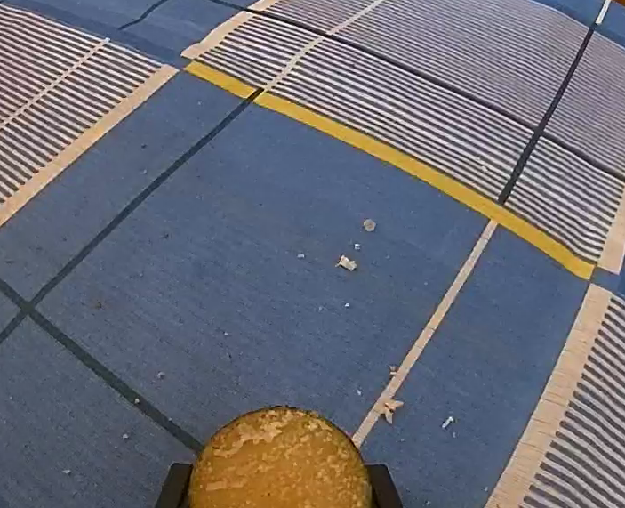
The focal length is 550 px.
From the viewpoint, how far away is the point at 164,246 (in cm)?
15.7

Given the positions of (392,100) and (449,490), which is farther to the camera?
(392,100)

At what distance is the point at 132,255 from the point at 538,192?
13.3 cm

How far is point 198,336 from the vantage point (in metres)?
0.140

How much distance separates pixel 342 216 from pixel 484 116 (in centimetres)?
7.5

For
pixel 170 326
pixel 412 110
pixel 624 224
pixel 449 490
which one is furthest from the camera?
pixel 412 110

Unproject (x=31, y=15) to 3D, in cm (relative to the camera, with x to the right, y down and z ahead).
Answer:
(-13.6, -12.5, 23.0)

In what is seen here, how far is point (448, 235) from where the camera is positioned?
6.42 inches

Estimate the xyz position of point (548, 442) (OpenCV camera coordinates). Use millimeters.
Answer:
(62, 47, 127)

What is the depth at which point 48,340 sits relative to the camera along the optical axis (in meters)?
0.137

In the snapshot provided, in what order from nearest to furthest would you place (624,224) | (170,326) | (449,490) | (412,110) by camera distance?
(449,490) → (170,326) → (624,224) → (412,110)

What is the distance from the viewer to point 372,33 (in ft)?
0.733

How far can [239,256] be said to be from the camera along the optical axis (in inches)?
6.12

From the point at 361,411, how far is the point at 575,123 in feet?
0.484

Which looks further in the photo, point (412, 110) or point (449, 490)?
point (412, 110)

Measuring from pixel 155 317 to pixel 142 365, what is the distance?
14mm

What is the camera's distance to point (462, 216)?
16.7 centimetres

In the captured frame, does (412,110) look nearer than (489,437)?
No

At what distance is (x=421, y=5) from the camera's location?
0.240 meters

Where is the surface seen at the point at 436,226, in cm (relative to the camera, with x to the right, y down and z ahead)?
(3.8, -0.9, 16.5)

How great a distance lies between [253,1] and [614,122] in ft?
0.547

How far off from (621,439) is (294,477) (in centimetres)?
9.5

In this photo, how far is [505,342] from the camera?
14.4cm
